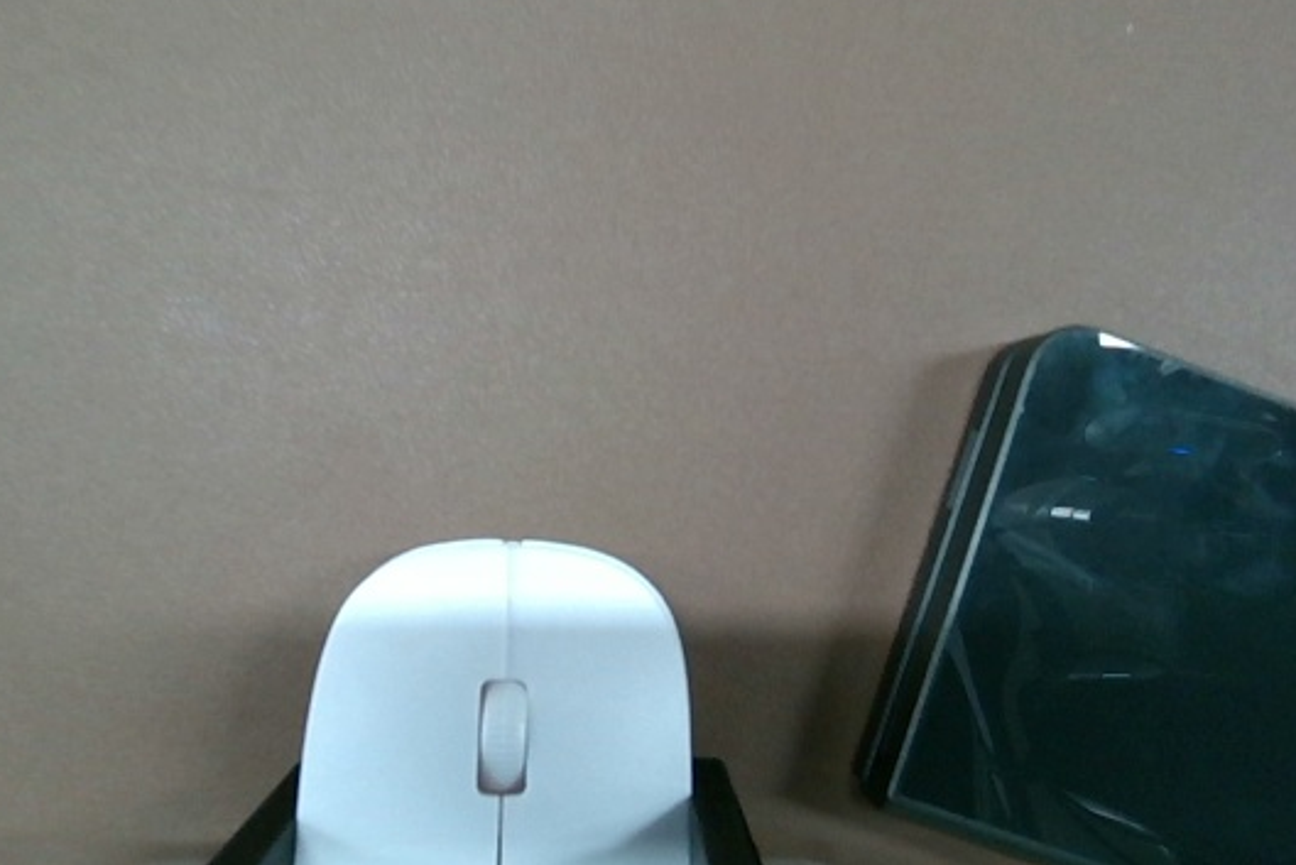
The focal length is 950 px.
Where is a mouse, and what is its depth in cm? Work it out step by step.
Position in the image: (501, 797)
Endpoints: (300, 782), (689, 782)
Span in the image = 689 - 300 = 389 px
Actual span: about 5.7 cm
Depth = focal length * actual span / span in the image = 950 * 5.7 / 389 = 13.9 cm
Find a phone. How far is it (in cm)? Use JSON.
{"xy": [1115, 760], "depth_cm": 15.0}
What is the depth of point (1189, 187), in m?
0.168
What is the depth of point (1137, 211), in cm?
16.7
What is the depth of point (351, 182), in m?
0.158
